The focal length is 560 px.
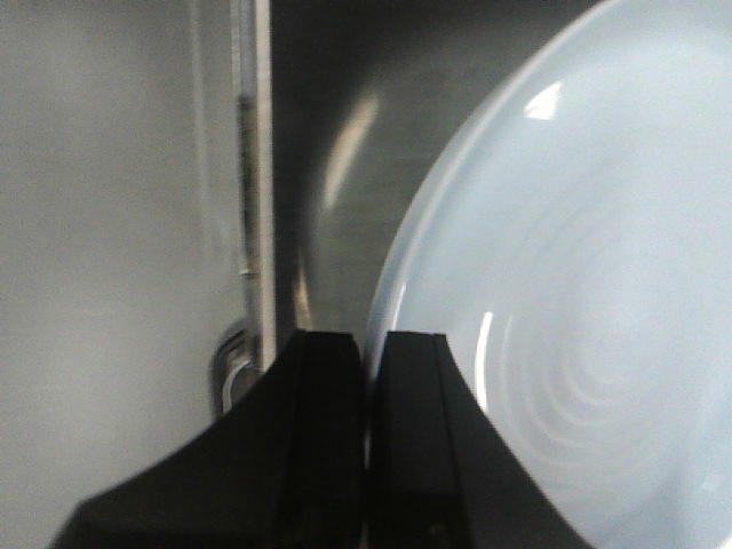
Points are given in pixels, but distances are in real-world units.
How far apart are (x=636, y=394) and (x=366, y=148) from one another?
0.448 feet

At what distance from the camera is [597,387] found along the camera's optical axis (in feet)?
0.529

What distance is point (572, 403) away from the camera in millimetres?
160

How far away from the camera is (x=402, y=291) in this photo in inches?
5.08

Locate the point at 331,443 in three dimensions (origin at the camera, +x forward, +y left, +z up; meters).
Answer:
(0.080, 0.003, -0.027)

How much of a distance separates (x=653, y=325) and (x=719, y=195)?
40 millimetres

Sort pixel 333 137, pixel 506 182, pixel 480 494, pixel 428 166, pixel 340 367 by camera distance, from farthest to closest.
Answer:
pixel 428 166
pixel 333 137
pixel 506 182
pixel 340 367
pixel 480 494

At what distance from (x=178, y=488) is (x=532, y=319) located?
112 mm

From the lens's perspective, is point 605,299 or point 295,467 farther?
point 605,299

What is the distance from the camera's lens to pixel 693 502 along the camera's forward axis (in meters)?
0.173

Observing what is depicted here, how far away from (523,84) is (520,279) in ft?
0.163

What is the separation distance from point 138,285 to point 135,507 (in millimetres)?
918

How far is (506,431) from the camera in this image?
0.504 ft

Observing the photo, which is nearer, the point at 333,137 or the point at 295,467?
the point at 295,467

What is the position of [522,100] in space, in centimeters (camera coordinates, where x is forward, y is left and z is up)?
(13.9, -4.2, 3.7)

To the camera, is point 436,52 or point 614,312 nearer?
point 614,312

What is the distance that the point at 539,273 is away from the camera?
0.494 feet

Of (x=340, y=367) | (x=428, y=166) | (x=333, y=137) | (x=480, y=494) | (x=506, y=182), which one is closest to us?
(x=480, y=494)

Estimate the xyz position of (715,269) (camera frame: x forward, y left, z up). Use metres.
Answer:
(0.161, -0.103, -0.006)

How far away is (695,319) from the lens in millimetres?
165

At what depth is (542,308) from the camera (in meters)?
0.153

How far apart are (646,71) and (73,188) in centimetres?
92.0

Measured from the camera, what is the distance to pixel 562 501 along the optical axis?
159 mm
